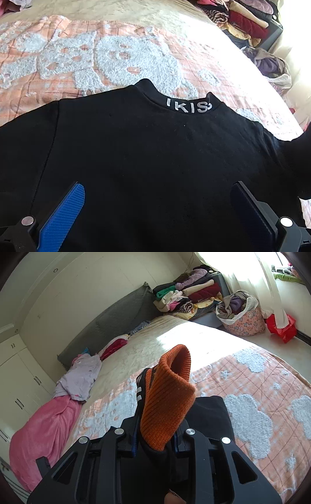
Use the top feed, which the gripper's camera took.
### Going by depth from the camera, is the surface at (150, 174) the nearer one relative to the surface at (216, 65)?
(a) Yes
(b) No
a

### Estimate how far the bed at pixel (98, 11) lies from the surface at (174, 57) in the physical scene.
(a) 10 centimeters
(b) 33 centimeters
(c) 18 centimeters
b

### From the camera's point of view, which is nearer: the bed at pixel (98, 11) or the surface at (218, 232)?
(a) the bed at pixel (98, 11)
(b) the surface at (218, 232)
b

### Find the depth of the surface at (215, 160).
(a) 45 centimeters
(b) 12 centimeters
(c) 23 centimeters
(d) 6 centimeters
c

